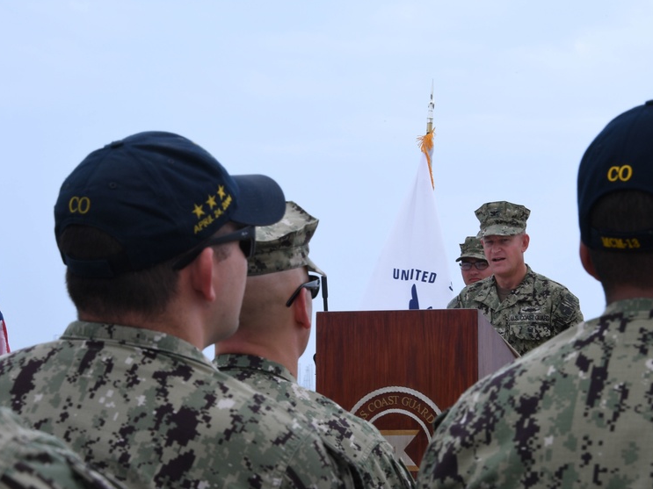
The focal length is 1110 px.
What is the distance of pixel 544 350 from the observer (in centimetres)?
199

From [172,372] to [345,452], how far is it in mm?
647

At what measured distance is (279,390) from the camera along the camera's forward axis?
9.22 ft

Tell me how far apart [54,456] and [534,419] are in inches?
37.0

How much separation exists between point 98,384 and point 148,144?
0.51 m

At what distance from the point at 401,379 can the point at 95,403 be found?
2.18 meters

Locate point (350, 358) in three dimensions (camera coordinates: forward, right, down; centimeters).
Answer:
(421, 9, 44)

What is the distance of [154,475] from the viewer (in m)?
2.03

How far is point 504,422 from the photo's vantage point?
75.3 inches

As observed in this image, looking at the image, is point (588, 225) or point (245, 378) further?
point (245, 378)

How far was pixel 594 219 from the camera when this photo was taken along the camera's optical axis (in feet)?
6.46

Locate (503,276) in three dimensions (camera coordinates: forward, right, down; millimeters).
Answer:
(8158, 1308, 241)

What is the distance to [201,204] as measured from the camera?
2.27m

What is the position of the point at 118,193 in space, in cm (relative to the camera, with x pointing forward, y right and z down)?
(222, -42, -10)

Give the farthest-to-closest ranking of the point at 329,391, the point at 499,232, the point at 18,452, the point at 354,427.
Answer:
1. the point at 499,232
2. the point at 329,391
3. the point at 354,427
4. the point at 18,452

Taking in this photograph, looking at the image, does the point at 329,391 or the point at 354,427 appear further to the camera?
the point at 329,391

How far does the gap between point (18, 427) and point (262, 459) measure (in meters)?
0.92

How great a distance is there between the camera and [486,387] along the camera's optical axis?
2.00 meters

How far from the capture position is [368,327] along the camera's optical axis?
4233 millimetres

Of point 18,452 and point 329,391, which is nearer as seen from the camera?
point 18,452

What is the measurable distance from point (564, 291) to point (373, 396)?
4.18 metres

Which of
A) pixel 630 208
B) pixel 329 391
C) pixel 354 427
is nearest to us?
pixel 630 208

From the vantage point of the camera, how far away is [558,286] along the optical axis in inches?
317
